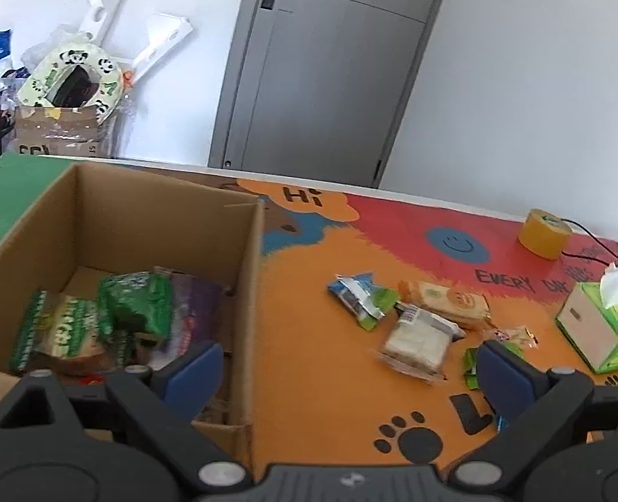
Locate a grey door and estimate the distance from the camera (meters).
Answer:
(344, 7), 1.680 meters

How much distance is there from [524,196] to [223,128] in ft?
4.298

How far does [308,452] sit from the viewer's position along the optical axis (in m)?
0.267

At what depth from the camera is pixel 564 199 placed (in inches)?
39.98

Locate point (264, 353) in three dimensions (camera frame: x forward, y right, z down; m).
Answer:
(0.334, -0.035, 0.079)

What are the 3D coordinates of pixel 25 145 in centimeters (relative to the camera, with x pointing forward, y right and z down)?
(144.9, -114.1, -40.8)

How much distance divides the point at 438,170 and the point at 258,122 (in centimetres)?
82.2

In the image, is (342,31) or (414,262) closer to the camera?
(414,262)

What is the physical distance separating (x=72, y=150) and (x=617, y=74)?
1.824 m

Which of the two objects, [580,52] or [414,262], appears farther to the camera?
[580,52]

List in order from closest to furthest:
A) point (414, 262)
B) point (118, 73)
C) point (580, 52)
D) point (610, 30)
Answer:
point (414, 262) → point (610, 30) → point (580, 52) → point (118, 73)

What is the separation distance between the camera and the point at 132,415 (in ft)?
0.255

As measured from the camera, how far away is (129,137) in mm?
1829

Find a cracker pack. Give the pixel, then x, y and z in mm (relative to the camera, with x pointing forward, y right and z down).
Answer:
(446, 300), at (404, 130, 48)

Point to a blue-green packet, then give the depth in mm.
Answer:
(361, 299), 387 mm

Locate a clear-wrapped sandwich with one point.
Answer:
(417, 346)

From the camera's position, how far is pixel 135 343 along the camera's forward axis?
9.72 inches

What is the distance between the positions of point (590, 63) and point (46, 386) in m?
1.266

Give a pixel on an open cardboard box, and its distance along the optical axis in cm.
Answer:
[120,225], 32.5 cm

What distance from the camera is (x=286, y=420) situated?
28.5cm

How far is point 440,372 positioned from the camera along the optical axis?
33.5cm

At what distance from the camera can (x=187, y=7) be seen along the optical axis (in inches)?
61.69
